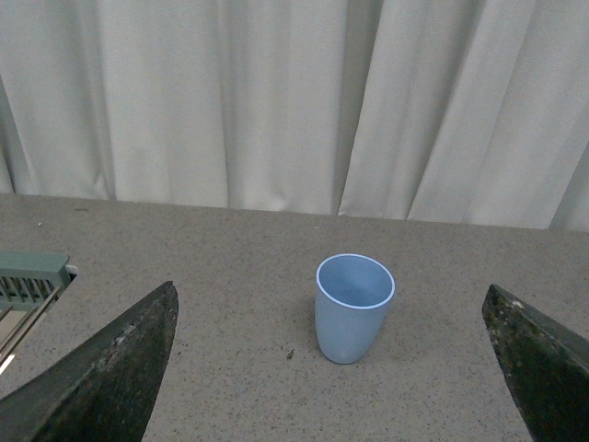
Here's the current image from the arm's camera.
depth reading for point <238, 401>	35.9 centimeters
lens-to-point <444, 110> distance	56.5 centimeters
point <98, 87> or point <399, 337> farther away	Point <98, 87>
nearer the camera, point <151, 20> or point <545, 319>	Point <545, 319>
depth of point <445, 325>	46.3 centimeters
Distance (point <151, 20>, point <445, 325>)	56.5 centimeters
